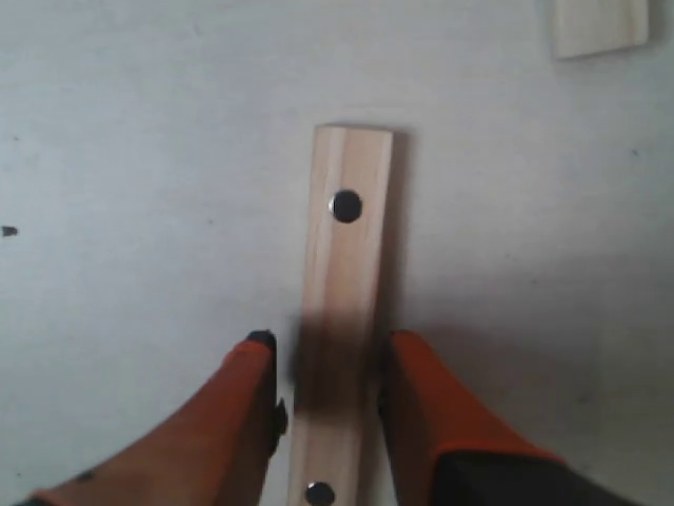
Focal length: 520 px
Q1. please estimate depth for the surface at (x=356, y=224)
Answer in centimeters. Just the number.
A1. 11.3

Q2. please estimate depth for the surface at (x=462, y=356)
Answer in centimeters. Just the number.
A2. 12.7

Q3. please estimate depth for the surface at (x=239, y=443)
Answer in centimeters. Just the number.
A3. 7.7

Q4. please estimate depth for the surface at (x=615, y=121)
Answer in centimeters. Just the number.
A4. 11.4

